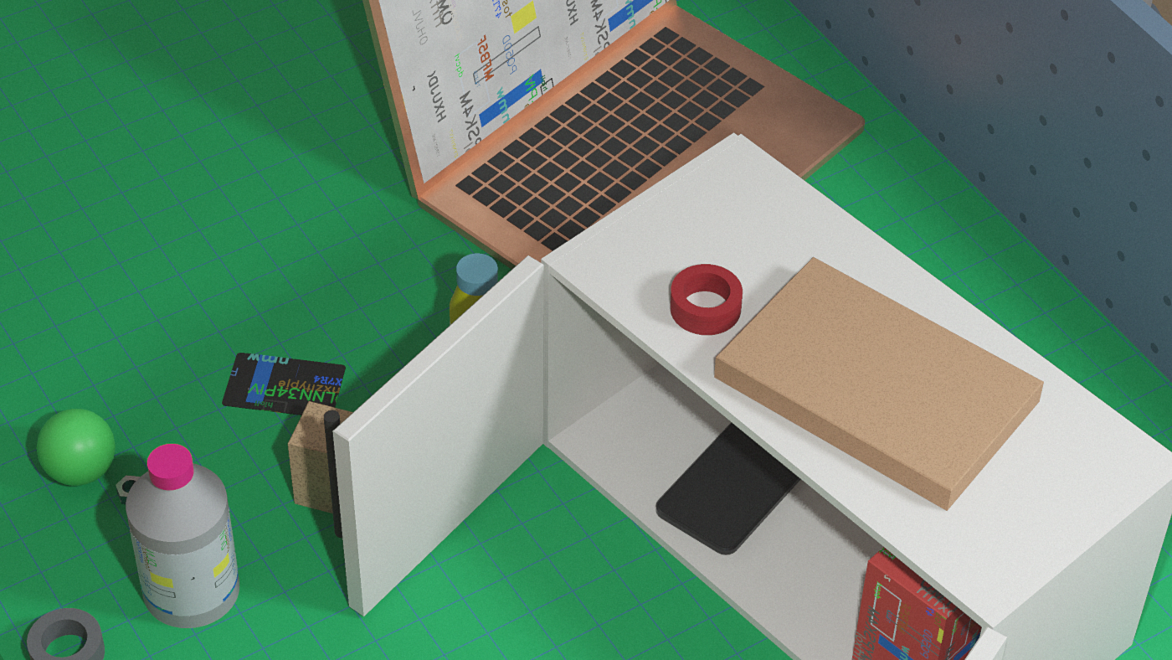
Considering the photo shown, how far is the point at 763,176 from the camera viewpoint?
184.9cm

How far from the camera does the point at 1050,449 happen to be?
1686mm

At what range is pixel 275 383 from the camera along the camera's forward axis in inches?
77.79

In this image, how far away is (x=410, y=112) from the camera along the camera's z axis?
2.052 meters

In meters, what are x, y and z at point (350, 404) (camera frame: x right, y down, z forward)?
(-0.180, 0.057, 1.964)

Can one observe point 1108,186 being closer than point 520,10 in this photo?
Yes

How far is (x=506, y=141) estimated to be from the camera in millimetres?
2138

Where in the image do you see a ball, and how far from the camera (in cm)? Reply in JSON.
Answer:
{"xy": [75, 446], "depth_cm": 186.8}

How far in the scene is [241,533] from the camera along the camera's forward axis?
6.172ft

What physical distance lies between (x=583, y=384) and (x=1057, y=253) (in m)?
0.417

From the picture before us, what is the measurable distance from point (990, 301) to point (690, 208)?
0.336 meters

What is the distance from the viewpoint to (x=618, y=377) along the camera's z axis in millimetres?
1952

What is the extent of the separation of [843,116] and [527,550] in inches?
20.34

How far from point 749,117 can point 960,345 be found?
49.8 centimetres

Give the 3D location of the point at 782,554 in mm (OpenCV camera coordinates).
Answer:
(142, 162, 1866)

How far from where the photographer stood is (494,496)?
190.8 centimetres

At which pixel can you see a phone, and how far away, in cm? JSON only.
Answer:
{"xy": [727, 492], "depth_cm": 189.3}

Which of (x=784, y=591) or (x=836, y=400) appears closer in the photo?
(x=836, y=400)

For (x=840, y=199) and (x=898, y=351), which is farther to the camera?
(x=840, y=199)
